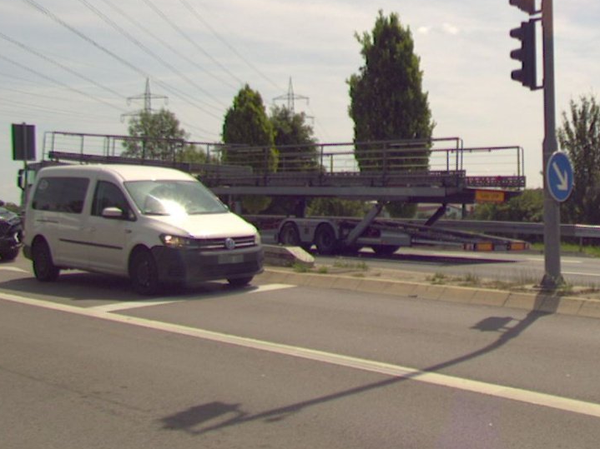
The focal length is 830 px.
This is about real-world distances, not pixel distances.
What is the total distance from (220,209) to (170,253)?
1.73 m

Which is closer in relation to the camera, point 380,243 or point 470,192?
point 470,192

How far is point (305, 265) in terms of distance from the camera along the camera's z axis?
13094 millimetres

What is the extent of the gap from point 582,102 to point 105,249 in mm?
21182

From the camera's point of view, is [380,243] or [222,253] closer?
[222,253]

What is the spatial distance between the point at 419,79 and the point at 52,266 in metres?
23.5

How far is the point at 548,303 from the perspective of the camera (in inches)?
363

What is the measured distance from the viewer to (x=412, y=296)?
1071 cm

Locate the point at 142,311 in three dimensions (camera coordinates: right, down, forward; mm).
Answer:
(-1837, 997, 10391)

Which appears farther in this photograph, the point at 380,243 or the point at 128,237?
the point at 380,243

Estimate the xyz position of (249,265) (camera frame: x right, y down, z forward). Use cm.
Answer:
(-67, 56, 1200)

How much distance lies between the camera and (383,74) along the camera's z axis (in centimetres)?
3402

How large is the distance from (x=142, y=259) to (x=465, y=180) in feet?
27.6

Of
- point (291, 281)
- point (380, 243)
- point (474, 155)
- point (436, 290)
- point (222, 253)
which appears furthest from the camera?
point (380, 243)

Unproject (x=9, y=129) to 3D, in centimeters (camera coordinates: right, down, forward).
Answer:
(-712, -234, 2189)

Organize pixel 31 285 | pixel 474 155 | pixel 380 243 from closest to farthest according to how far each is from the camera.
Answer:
pixel 31 285 → pixel 474 155 → pixel 380 243

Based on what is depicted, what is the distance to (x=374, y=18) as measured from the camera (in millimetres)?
34535

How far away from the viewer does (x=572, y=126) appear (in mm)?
29339

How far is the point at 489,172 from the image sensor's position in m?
17.4

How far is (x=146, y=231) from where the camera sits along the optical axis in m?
11.7

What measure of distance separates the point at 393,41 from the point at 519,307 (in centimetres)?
2609

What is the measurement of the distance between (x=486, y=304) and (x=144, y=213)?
5.13 meters

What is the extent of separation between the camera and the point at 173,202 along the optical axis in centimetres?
1366
